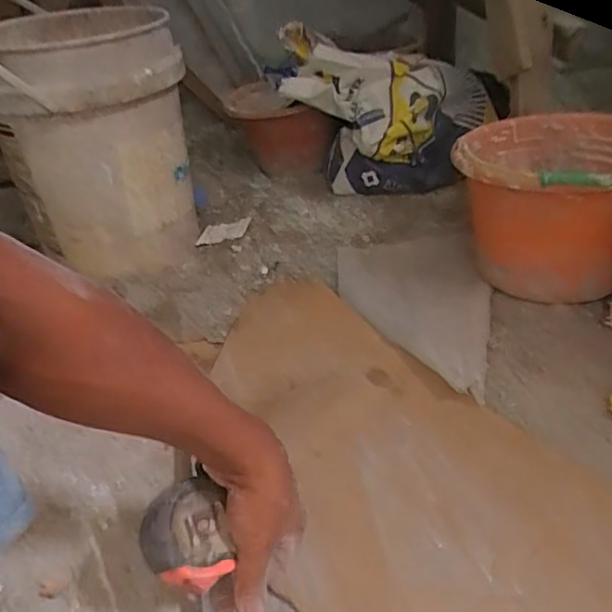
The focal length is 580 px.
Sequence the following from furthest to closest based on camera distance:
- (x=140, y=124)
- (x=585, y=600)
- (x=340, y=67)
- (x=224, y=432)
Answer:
(x=340, y=67) > (x=140, y=124) > (x=585, y=600) > (x=224, y=432)

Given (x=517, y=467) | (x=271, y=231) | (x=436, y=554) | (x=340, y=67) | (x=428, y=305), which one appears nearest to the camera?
(x=436, y=554)

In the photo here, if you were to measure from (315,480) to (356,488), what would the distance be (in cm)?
4.2

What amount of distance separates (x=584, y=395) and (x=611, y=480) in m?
0.107

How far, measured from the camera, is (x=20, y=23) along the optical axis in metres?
0.915

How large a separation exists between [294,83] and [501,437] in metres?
0.686

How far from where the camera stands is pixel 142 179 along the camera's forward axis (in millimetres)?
864

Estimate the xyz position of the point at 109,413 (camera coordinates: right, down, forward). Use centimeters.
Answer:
(-12.2, 6.6, 36.1)

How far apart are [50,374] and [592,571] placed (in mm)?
444

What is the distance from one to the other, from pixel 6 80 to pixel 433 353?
623 millimetres

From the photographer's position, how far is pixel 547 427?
601 millimetres

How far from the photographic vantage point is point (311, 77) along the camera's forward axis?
995mm

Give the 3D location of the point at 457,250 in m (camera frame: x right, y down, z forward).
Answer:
(0.223, -0.081, 0.858)

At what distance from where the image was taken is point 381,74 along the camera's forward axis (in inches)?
37.75

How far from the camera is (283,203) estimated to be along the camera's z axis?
1117 mm

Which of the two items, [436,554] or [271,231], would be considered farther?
[271,231]

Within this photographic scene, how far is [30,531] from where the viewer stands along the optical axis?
23.00 inches

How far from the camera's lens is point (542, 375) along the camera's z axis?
2.163 feet

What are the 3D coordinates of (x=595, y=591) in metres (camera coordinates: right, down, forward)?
(0.230, 0.226, 0.462)

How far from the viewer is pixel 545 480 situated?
0.549 metres

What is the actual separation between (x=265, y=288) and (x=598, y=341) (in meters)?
0.457

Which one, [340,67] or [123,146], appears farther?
[340,67]

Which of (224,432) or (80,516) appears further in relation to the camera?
(80,516)
